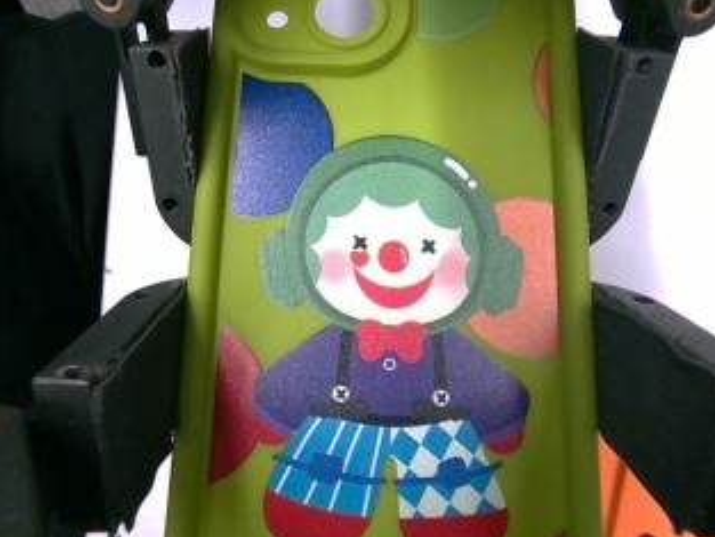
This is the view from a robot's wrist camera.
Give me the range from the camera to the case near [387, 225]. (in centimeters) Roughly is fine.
9
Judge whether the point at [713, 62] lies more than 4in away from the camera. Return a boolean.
True
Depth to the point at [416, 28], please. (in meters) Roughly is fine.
0.09
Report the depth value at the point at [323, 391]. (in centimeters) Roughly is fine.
8
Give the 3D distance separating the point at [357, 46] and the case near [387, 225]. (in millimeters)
33
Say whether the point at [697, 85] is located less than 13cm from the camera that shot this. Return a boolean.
False
